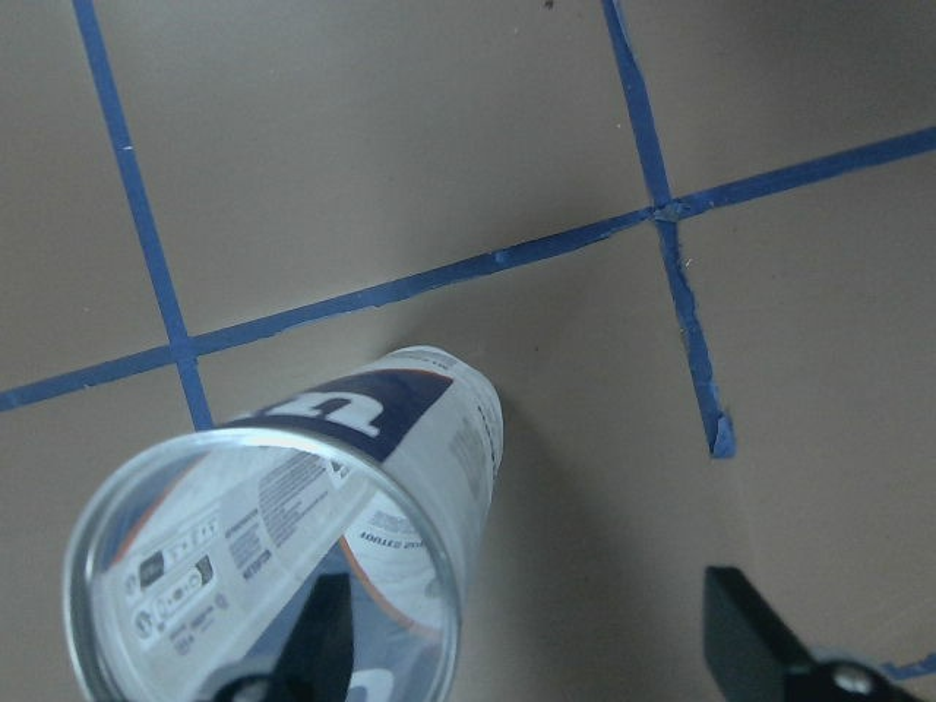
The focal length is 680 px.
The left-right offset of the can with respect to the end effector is 3.5 inches left.
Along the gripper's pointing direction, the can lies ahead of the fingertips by 1.3 inches.
